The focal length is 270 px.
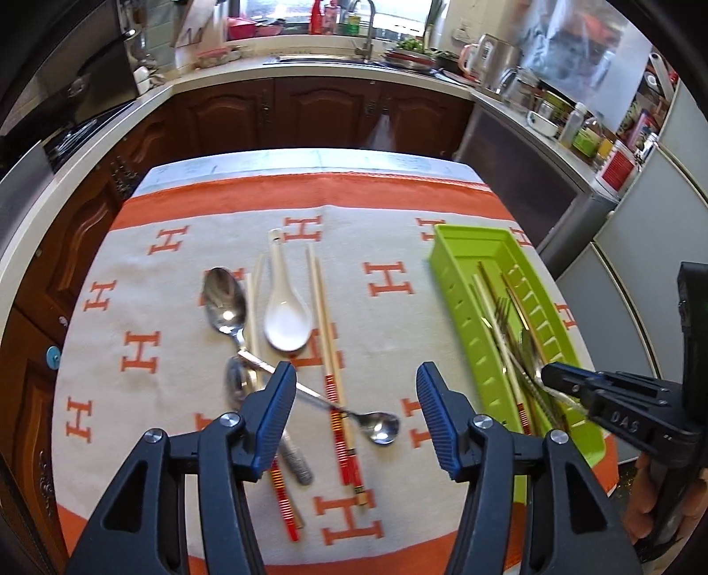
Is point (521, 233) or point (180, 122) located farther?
point (180, 122)

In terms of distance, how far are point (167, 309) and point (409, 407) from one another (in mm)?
250

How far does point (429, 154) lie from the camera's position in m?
0.99

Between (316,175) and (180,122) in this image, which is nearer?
(316,175)

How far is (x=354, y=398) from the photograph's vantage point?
0.698 ft

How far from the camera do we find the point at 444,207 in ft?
1.25

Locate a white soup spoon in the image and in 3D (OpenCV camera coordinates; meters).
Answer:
[286,321], at (-0.059, 0.019, 0.240)

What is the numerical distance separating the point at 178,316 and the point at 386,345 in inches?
8.04

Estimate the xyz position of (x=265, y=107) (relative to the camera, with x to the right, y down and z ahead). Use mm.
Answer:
(-290, -644, 708)

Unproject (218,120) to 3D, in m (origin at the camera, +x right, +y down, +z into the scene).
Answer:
(-0.456, -0.615, 0.696)

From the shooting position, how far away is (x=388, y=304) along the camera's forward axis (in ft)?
0.88

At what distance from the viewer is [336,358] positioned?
0.748ft

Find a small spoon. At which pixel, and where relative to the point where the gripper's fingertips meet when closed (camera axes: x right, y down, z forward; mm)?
(381,427), offset (23, 65, 67)

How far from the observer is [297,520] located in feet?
0.48

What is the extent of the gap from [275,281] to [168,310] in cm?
11.8

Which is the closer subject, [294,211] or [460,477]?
[460,477]

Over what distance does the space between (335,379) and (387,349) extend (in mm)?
56

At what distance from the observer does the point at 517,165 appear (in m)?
0.66

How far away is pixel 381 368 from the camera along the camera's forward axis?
230mm
